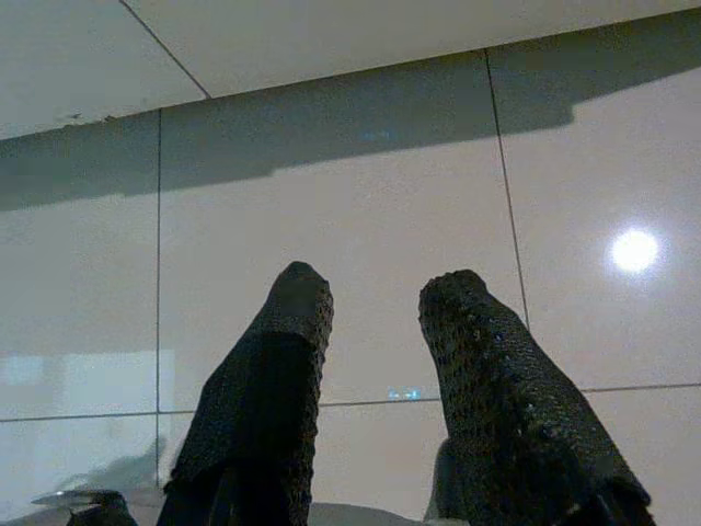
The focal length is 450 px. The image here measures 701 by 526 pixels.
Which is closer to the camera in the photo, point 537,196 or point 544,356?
point 544,356

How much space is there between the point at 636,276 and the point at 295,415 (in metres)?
0.67

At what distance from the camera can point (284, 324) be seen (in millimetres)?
74

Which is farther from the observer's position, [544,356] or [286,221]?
[286,221]

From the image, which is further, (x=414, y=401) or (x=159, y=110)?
(x=159, y=110)

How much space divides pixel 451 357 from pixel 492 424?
0.02 m

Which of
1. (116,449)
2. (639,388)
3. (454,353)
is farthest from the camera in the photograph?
(116,449)

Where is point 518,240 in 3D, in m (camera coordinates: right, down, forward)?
(0.247, -0.025, 0.635)

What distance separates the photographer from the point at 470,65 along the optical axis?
69.0cm

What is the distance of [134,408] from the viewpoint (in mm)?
708

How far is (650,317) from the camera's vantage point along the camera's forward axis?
0.58 m

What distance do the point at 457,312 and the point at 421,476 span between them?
0.60 metres

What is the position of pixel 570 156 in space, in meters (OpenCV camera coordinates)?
(0.325, -0.149, 0.640)

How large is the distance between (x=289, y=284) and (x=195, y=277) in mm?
683

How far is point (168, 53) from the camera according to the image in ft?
1.89

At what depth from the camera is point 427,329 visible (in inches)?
4.04

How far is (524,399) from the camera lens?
0.06m

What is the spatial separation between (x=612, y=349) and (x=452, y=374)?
0.62 metres

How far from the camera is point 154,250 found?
0.76 meters

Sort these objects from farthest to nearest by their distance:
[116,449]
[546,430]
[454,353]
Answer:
[116,449] → [454,353] → [546,430]

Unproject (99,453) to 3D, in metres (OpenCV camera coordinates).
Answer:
(-0.401, 0.315, 0.710)

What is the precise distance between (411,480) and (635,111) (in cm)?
61.4

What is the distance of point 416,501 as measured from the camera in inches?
23.59
